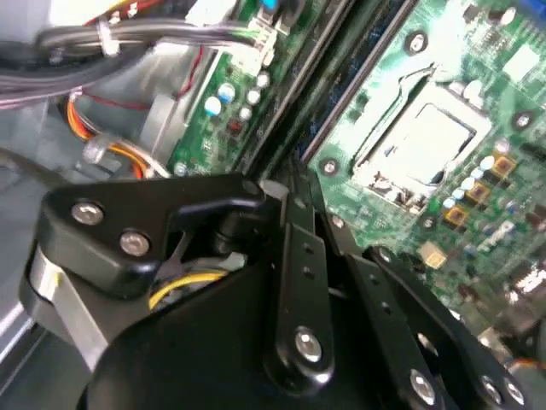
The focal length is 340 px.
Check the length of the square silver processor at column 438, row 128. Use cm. Approx. 6.6cm.
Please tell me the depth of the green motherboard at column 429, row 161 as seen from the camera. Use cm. Approx. 18.8cm.
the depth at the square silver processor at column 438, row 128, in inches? Approx. 7.0in.
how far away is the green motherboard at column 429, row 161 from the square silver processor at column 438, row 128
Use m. Approx. 0.019m.
